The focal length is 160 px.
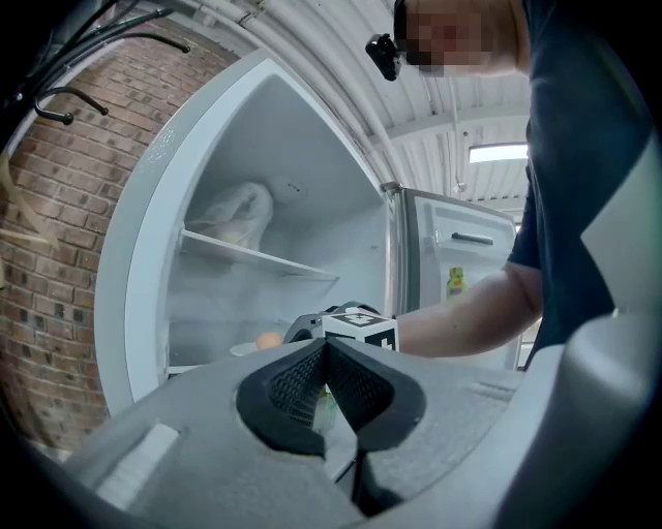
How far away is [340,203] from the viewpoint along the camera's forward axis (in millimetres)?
461

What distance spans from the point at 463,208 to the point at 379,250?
0.298 m

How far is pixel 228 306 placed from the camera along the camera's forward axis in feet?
1.495

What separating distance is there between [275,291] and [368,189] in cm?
50.6

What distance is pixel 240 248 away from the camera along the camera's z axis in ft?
0.795

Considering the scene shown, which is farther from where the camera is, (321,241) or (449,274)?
(321,241)

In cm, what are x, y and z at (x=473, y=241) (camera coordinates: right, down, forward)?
(36.4, -5.7, 31.8)

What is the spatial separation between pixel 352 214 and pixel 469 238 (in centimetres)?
34.8

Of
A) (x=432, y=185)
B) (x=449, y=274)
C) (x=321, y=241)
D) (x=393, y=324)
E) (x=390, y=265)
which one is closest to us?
(x=393, y=324)

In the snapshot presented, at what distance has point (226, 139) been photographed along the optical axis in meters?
0.225

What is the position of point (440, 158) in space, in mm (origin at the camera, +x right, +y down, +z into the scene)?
(1407, -1357, 1551)

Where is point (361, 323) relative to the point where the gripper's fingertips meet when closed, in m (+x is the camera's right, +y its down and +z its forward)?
(0.023, 0.009, 0.042)

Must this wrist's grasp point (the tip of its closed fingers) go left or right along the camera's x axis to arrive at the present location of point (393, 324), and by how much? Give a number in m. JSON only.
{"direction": "right", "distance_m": 0.060}

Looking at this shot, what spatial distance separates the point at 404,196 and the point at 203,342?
75.3 centimetres

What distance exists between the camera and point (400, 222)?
16.13 inches

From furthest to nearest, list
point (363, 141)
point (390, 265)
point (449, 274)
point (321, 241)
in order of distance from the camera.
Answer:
point (363, 141) → point (321, 241) → point (390, 265) → point (449, 274)

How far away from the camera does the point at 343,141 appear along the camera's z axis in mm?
259

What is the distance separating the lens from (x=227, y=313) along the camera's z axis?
1.474 ft

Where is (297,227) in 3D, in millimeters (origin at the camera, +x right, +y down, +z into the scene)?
(-141, -148, 635)

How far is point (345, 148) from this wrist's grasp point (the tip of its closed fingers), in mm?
326

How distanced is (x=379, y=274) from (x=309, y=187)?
303 mm

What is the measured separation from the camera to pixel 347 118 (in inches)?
40.85

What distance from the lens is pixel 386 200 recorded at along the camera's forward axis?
17.26 inches

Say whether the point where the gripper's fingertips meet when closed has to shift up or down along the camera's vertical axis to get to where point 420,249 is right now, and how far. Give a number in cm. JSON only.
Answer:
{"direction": "up", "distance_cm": 8.9}

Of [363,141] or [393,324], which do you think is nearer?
[393,324]

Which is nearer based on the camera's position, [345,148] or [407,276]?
[345,148]

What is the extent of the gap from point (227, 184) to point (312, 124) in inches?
11.08
